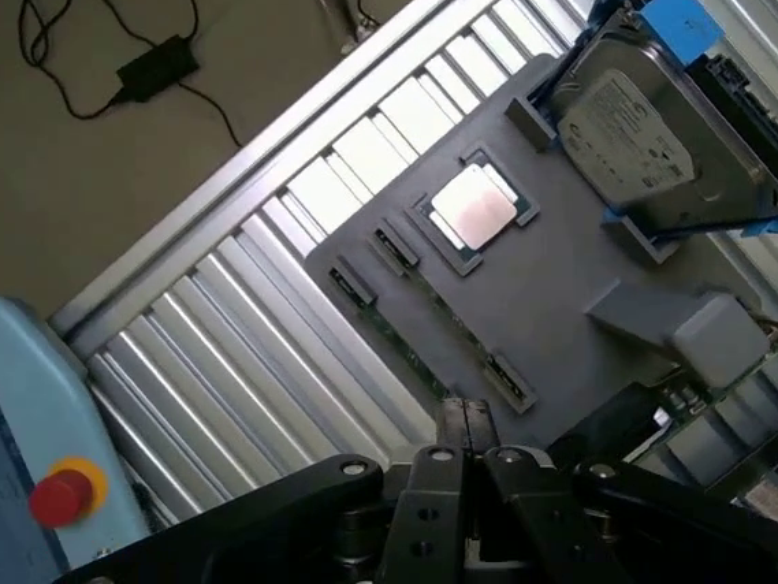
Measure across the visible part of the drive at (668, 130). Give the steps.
Actual size ≈ 10.1 cm
Opposite edges: (589, 38), (746, 222)
Size in pixels = √((746 − 589)² + (222 − 38)²) = 242 px
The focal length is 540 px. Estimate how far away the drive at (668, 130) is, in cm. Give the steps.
Depth = focal length × actual size ÷ size in pixels = 540 × 10.1 ÷ 242 = 22.5 cm
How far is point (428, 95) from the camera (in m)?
0.349
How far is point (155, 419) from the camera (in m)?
0.357
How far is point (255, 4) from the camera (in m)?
1.187
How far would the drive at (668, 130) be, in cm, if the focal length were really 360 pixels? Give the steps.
Depth = focal length × actual size ÷ size in pixels = 360 × 10.1 ÷ 242 = 15.0 cm
